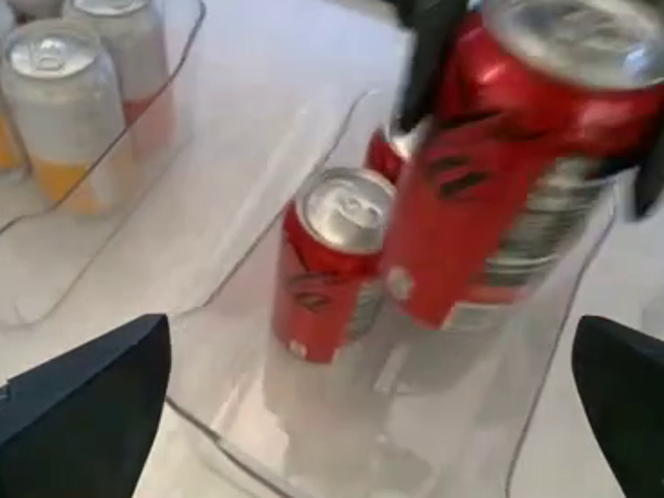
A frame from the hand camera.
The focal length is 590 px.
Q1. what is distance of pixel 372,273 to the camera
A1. 0.285 m.

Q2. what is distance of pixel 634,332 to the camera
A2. 0.097 m.

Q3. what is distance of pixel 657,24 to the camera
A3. 0.175 m.

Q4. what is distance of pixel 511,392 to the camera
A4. 0.389 m.

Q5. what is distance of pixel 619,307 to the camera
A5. 0.443 m.

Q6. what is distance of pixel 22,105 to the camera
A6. 0.325 m.

